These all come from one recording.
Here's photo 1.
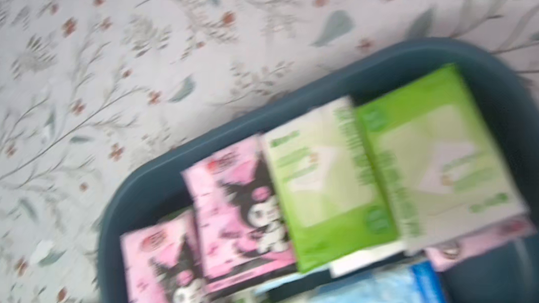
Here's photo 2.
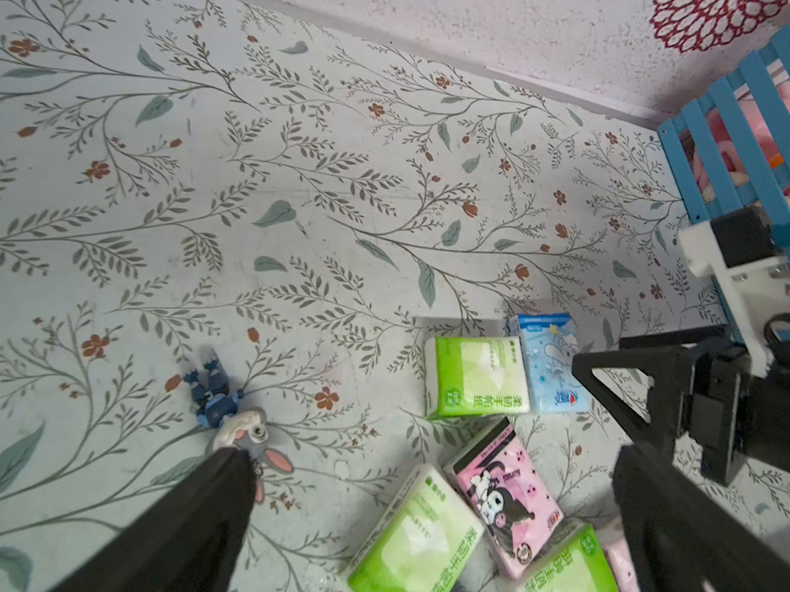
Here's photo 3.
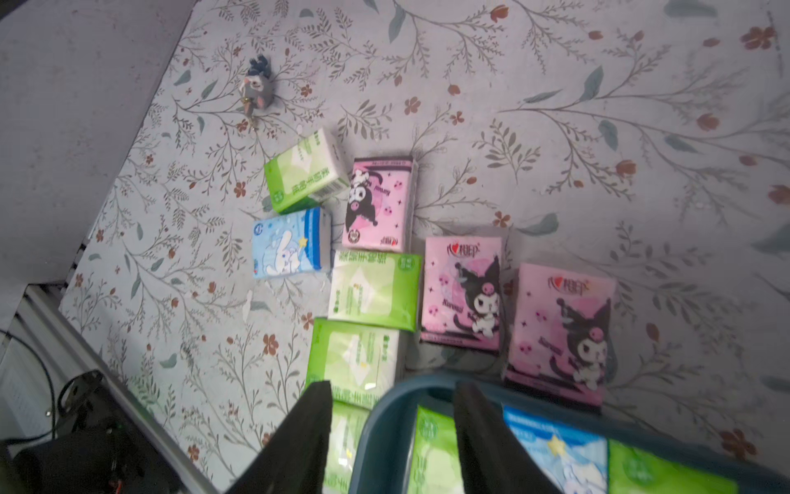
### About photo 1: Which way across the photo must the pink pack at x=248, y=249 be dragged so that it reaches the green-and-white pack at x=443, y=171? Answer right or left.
Right.

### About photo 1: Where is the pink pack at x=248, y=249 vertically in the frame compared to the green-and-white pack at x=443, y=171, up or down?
Down.

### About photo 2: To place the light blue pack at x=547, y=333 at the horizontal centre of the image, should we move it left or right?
Left.

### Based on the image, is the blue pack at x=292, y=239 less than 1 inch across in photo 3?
Nope.

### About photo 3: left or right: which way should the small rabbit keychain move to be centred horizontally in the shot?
Right.

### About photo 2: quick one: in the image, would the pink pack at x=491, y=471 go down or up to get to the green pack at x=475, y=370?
Up.

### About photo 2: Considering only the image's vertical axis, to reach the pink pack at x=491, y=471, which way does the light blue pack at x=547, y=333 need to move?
Down.

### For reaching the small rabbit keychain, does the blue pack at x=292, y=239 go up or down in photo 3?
Up.

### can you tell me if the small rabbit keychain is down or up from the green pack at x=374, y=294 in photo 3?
Up.

